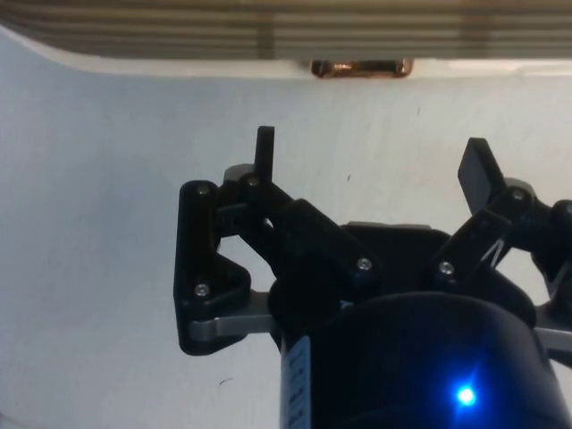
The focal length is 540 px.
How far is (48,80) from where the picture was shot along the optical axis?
39.4cm

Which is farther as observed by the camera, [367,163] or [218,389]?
[218,389]

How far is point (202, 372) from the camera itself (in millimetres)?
532

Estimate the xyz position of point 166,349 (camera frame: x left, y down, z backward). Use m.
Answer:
(0.115, 0.119, -0.517)

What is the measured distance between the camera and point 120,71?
9.78 inches

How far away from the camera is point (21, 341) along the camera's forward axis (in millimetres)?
512

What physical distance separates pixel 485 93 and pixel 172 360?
0.36 m

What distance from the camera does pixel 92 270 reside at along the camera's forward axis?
1.550ft

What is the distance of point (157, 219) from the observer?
1.469 feet

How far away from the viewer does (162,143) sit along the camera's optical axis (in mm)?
416

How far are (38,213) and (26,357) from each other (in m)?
0.16

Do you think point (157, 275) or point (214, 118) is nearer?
point (214, 118)

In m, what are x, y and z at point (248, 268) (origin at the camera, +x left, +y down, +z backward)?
(0.034, 0.038, -0.468)

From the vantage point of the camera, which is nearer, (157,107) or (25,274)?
(157,107)

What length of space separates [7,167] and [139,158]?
10.4 centimetres

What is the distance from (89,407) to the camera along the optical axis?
21.84 inches

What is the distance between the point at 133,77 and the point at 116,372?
290 millimetres
